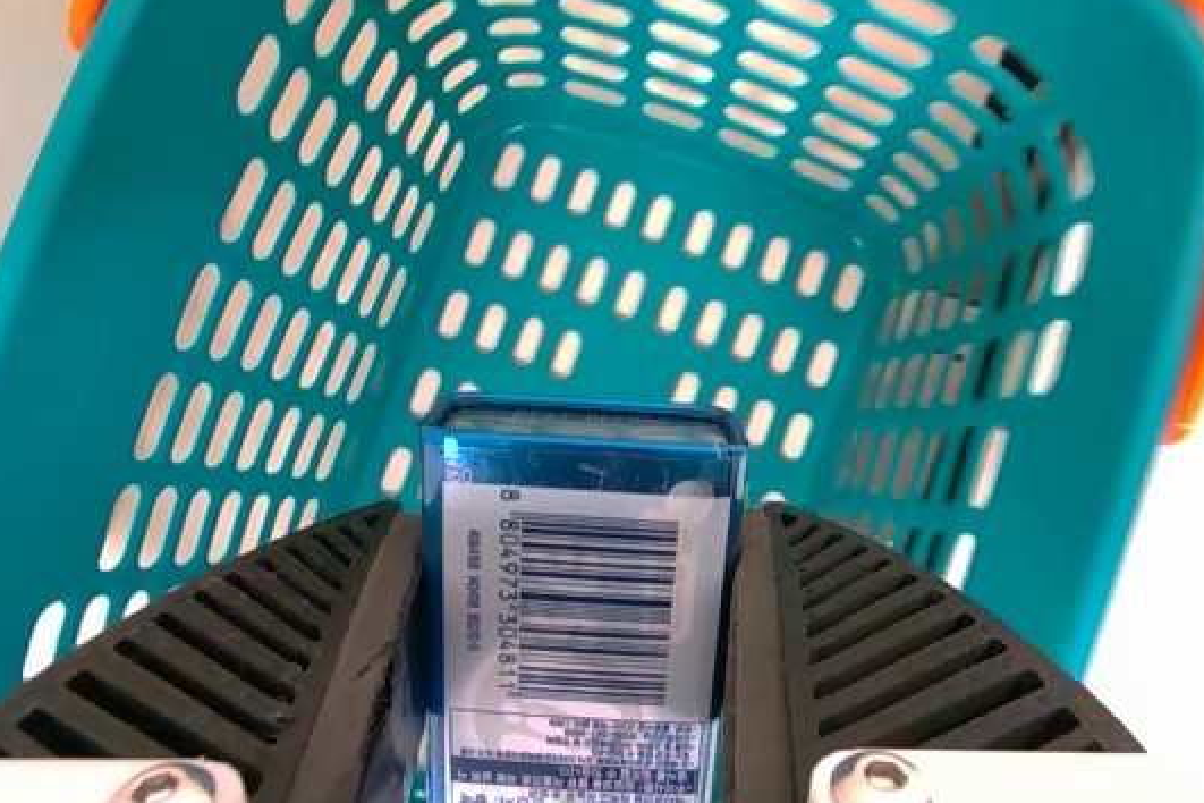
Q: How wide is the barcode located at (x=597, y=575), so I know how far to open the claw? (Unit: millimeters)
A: 20 mm
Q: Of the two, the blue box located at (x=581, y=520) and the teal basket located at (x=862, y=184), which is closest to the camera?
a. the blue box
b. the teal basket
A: a. the blue box
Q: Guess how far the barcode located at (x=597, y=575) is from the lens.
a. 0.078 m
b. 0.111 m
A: b. 0.111 m
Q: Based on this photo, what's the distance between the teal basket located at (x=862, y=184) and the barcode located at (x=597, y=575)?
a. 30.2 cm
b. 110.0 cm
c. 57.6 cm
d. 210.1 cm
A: a. 30.2 cm
